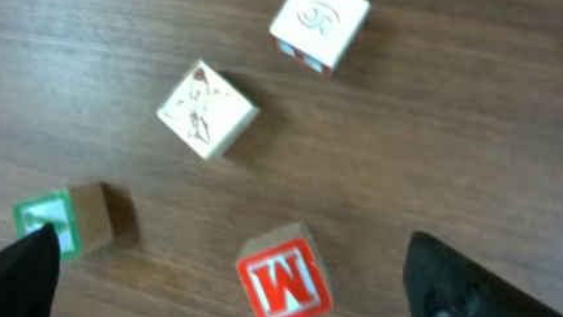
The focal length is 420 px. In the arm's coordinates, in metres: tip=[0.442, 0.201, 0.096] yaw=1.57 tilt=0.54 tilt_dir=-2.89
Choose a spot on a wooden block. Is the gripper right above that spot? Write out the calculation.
Wooden block: pixel (283, 274)
Spot straight below the gripper: (266, 192)
Error right in the image ~ 0.009 m
Error up in the image ~ -0.028 m
Image right, in the arm's axes = (cos(yaw), sin(yaw)) = (cos(1.57), sin(1.57)) = (0.001, 1.000)
Image up, in the arm's axes = (-sin(yaw), cos(yaw)) = (-1.000, 0.001)
Move = error right * image right + error up * image up = 0.009 * (0.001, 1.000) + (-0.028) * (-1.000, 0.001) = (0.028, 0.009) m
Target = tip + move = (0.442, 0.201) + (0.028, 0.009) = (0.470, 0.210) m
Distance to move = sqrt(0.028**2 + 0.009**2) = 0.029 m
Lined up (within 0.02 m)? 0.029 >= 0.02, so no
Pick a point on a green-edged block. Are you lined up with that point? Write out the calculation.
Green-edged block: pixel (48, 209)
Spot straight below the gripper: (266, 192)
Error right in the image ~ -0.091 m
Error up in the image ~ -0.006 m
Image right, in the arm's axes = (cos(yaw), sin(yaw)) = (cos(1.57), sin(1.57)) = (0.001, 1.000)
Image up, in the arm's axes = (-sin(yaw), cos(yaw)) = (-1.000, 0.001)
Move = error right * image right + error up * image up = -0.091 * (0.001, 1.000) + (-0.006) * (-1.000, 0.001) = (0.006, -0.091) m
Target = tip + move = (0.442, 0.201) + (0.006, -0.091) = (0.448, 0.110) m
Distance to move = sqrt(0.006**2 + (-0.091)**2) = 0.091 m
Lined up (within 0.02 m)? 0.091 >= 0.02, so no
